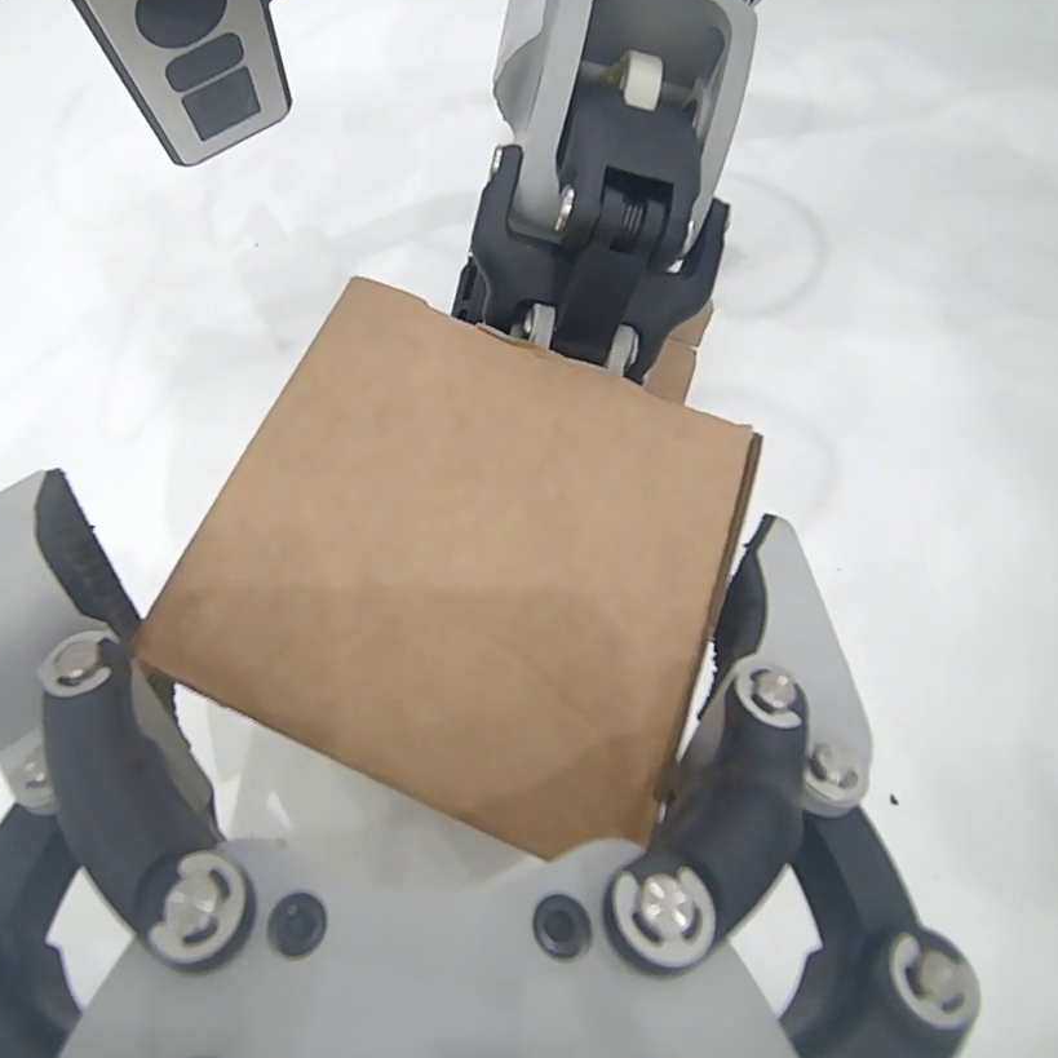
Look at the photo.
The span of the carton from edge to edge is 3.1 in.
As far as I can tell, the carton is 3.8 in from the camera.
